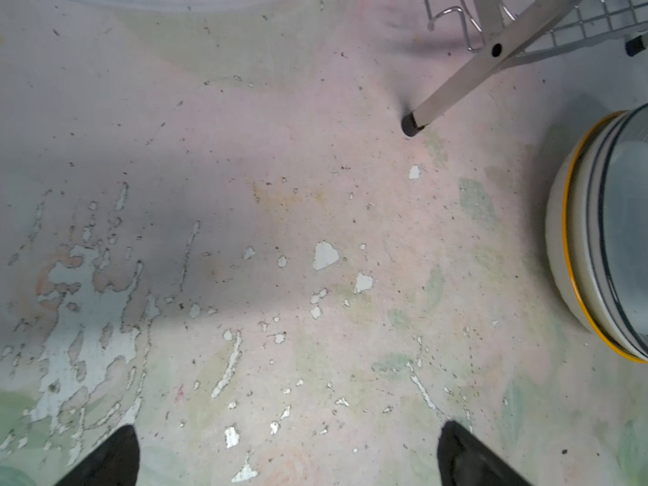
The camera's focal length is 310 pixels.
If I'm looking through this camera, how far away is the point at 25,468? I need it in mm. Around 139 mm.
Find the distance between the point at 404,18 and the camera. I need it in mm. About 260 mm from the camera.
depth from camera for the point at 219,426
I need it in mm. 181 mm from the camera.
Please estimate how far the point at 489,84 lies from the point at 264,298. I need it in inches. approx 10.4 in
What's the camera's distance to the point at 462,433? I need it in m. Around 0.092 m.
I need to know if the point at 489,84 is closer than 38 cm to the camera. Yes.
